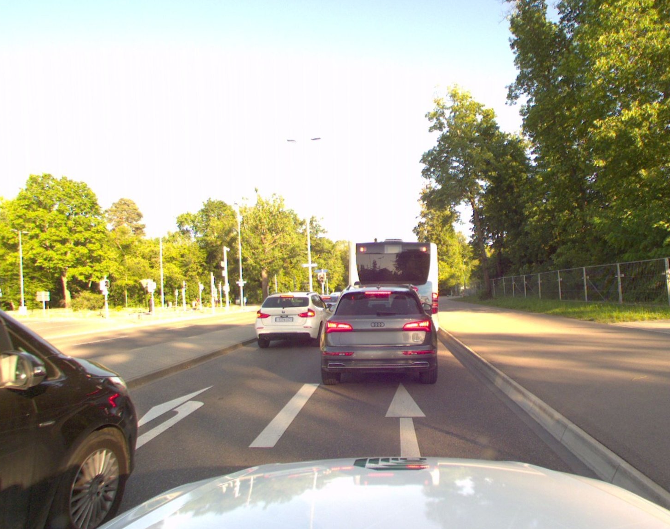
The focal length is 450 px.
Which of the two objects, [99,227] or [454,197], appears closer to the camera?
[454,197]

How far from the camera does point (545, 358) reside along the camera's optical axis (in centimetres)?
758

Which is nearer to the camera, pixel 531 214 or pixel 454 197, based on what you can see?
pixel 531 214

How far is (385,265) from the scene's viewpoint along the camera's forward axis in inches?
488

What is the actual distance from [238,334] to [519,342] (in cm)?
959

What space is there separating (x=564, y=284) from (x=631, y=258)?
27.1 ft

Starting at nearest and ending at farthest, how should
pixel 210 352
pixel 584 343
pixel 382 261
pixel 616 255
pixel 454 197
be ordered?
pixel 584 343 → pixel 210 352 → pixel 382 261 → pixel 616 255 → pixel 454 197

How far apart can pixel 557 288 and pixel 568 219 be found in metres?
4.51

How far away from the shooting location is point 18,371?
7.24 feet

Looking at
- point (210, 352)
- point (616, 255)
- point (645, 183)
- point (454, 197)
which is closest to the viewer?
point (210, 352)

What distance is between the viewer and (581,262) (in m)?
23.0

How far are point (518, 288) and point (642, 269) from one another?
700 inches

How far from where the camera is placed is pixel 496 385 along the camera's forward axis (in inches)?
264

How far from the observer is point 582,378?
5.92 m

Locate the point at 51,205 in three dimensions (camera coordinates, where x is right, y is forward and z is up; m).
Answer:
(-41.86, 72.80, 8.53)

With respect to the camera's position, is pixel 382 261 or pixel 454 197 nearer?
pixel 382 261

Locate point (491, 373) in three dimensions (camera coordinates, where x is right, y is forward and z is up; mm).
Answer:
(2681, 7254, -1840)

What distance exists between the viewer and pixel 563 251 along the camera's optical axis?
87.0ft

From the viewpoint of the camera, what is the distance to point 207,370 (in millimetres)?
8991

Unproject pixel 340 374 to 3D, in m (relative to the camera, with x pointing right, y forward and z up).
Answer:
(0.14, 7.61, -1.88)

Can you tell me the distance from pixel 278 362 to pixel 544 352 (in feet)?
18.1

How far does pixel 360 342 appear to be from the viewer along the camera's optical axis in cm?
658

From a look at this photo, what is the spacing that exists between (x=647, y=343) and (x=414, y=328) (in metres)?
5.62
